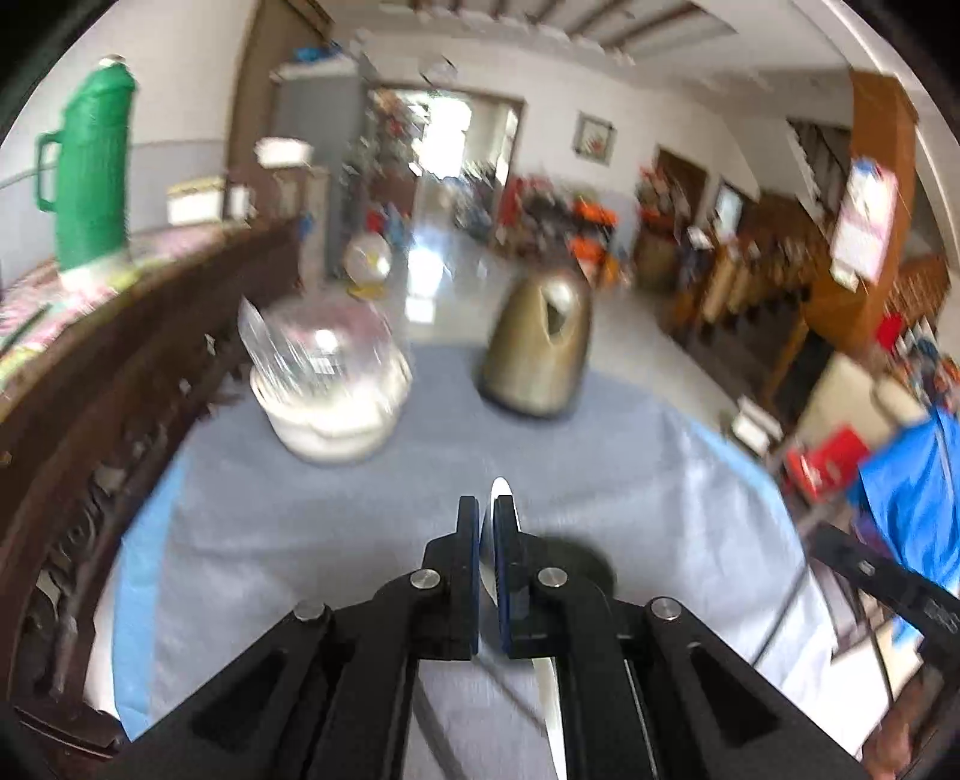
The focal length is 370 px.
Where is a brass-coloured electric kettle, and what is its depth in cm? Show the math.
Pixel: (531, 372)
Edges: (517, 411), (569, 268)
Apparent size = sqrt((569 - 517)^2 + (411 - 268)^2) = 152 px
Real size: about 20.7 cm
Depth = focal length * real size / apparent size = 370 * 20.7 / 152 = 50.4 cm
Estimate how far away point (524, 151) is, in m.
3.469
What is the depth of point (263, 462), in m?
0.364
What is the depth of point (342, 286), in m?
2.389
